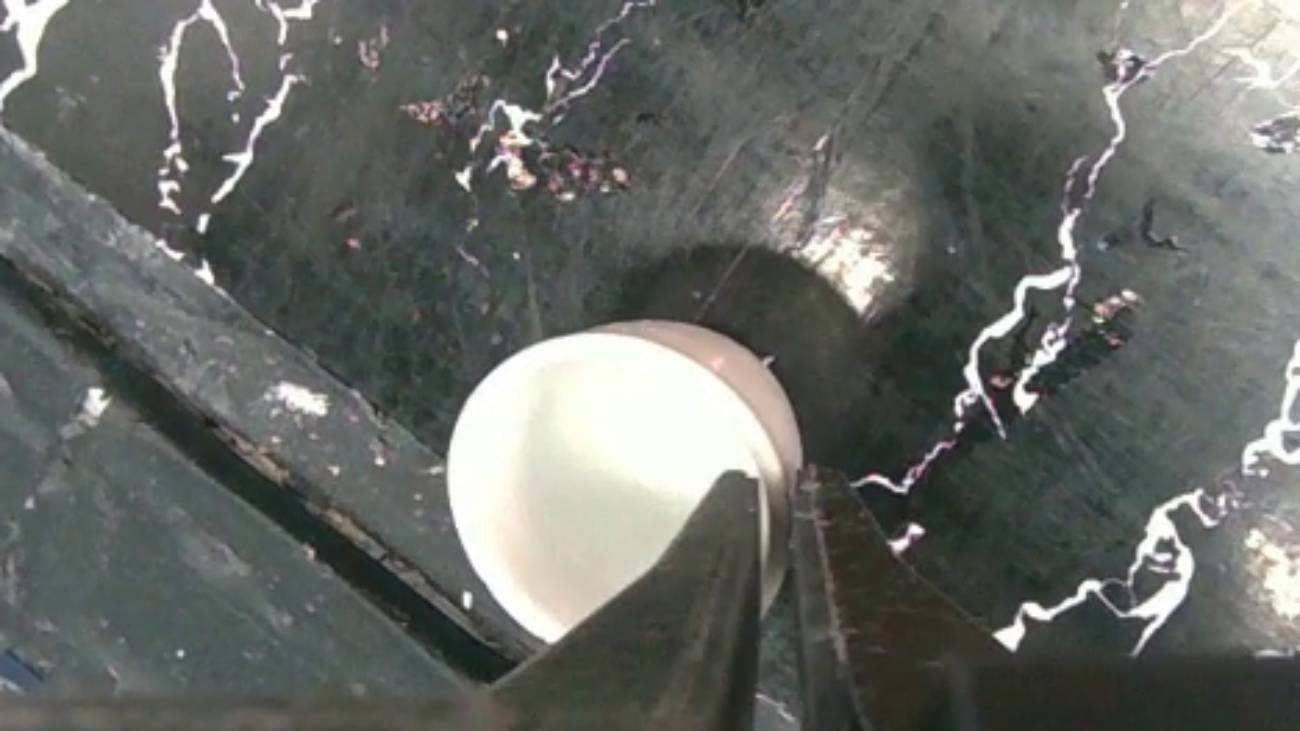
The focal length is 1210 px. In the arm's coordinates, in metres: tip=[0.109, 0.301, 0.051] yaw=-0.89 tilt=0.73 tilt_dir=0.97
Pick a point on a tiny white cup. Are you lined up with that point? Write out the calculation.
Tiny white cup: pixel (637, 409)
Where the gripper would land if lowered vertically: (792, 416)
Error right in the image ~ -0.013 m
Error up in the image ~ 0.008 m
Image right, in the arm's axes = (cos(yaw), sin(yaw)) = (cos(-0.89), sin(-0.89)) = (0.629, -0.777)
Image up, in the arm's axes = (-sin(yaw), cos(yaw)) = (0.777, 0.629)
Move = error right * image right + error up * image up = -0.013 * (0.629, -0.777) + 0.008 * (0.777, 0.629) = (-0.002, 0.015) m
Goal = tip + move = (0.109, 0.301) + (-0.002, 0.015) = (0.107, 0.316) m
Distance to move = sqrt((-0.002)**2 + 0.015**2) = 0.015 m
Lined up (within 0.02 m)? 0.015 < 0.02, so yes
